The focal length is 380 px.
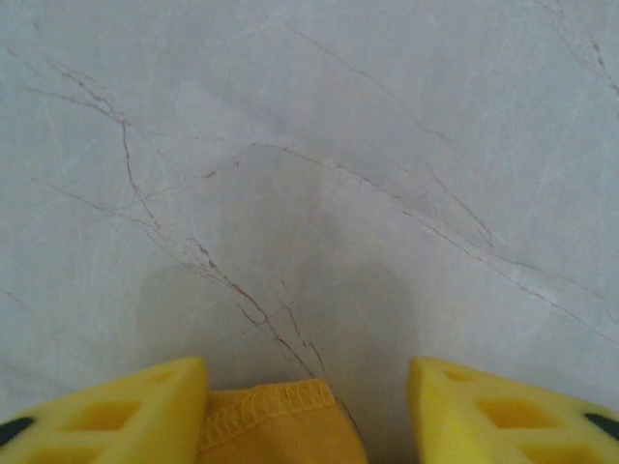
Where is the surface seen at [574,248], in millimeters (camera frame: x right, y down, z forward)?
(76, 4, 106)

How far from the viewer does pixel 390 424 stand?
0.107 metres

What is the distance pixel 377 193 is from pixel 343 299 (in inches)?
1.14

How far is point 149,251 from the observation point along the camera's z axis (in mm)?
94

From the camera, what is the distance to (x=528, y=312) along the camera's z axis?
10.7 cm

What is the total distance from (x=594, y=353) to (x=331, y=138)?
0.100 metres

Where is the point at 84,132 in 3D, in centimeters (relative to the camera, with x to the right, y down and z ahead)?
(-5.2, -2.4, 8.9)

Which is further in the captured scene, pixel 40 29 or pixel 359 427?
pixel 359 427

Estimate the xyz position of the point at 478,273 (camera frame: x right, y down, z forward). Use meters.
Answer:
(0.048, 0.011, 0.104)

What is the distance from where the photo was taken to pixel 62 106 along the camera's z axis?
0.288 feet

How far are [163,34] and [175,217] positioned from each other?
4.3 cm

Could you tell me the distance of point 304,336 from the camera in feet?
0.331

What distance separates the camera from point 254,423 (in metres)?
0.085

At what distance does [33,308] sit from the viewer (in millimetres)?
93

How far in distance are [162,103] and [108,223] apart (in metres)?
0.032

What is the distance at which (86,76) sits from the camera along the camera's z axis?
88mm

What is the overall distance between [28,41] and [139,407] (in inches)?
3.30

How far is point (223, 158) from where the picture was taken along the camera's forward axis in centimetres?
9.3

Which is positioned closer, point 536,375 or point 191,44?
point 191,44
